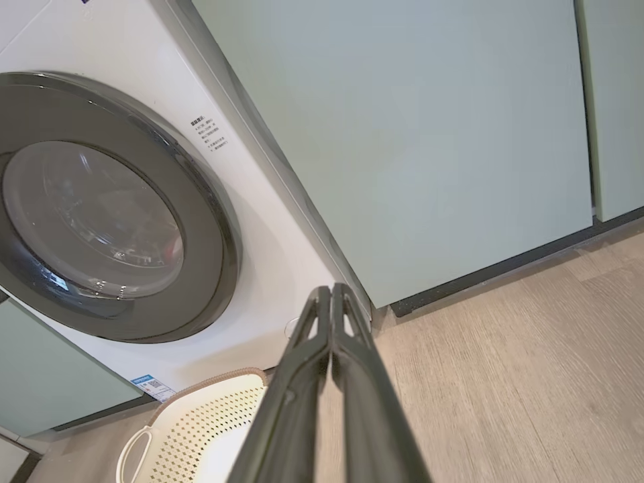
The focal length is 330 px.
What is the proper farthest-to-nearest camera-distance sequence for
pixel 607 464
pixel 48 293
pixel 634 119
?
pixel 48 293, pixel 634 119, pixel 607 464

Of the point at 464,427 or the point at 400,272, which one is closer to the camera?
the point at 464,427

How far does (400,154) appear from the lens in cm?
47.8

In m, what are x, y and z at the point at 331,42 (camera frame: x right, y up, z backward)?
(0.012, 0.246, -0.400)

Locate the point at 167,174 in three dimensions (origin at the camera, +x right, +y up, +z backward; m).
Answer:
(-0.214, 0.094, -0.457)

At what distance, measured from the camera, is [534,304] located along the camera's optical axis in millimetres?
583

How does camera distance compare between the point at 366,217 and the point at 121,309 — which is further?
the point at 121,309

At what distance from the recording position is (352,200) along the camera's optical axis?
51.7 centimetres

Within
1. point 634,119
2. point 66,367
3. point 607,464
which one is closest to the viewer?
point 607,464

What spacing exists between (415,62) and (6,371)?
44.32 inches

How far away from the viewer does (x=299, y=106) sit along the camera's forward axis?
17.34 inches

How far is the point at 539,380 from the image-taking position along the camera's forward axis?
1.579 feet

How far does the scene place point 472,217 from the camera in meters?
0.538

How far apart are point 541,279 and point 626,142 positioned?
271 millimetres

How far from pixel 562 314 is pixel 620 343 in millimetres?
90

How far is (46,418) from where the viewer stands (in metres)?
0.927

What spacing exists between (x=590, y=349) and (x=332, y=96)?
53.3cm

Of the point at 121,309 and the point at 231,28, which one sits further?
the point at 121,309

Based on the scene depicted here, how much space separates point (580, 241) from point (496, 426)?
364 mm

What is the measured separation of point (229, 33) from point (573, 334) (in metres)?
0.662

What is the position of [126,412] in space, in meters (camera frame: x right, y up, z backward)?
(-0.571, -0.501, -0.954)

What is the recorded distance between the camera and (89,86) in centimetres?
40.1

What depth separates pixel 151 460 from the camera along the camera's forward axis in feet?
1.972
